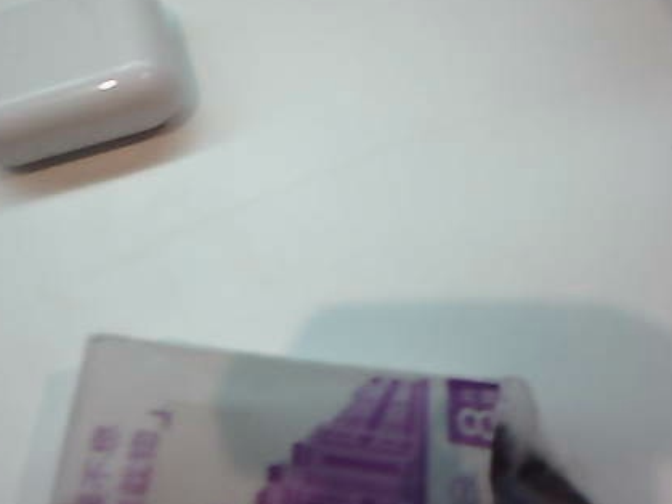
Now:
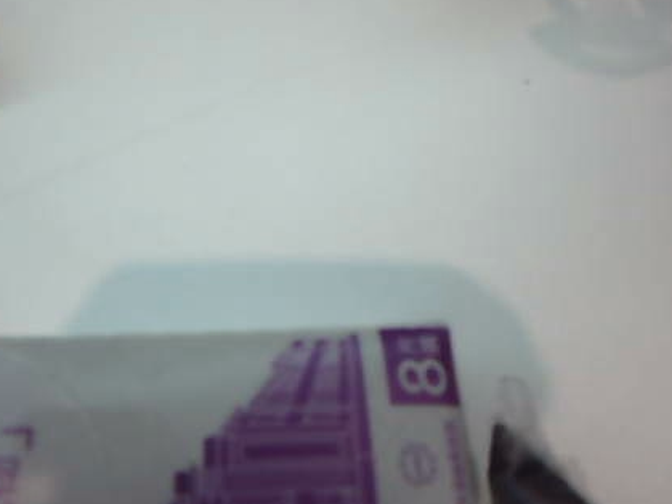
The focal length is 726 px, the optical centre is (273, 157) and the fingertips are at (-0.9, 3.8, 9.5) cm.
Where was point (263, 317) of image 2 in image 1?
[421, 352]
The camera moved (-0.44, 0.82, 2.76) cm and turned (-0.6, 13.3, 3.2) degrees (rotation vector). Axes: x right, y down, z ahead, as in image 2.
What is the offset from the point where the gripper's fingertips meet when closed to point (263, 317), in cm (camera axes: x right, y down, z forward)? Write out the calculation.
Match in image 1: (421, 352)
Lens distortion: too large to triangulate
Depth ~ 13.2 cm
Right of the camera = (x - centre x) * depth / focal length = (263 - 273) * 13.2 / 726 = -0.2 cm
Down from the camera = (y - centre y) * depth / focal length = (317 - 157) * 13.2 / 726 = 2.9 cm
Offset = (right, down, depth) - fingertips = (-0.2, 2.9, 13.2) - (-0.9, 3.8, 9.5) = (0.7, -0.9, 3.7) cm
Would closing now pinch that exact spot? no
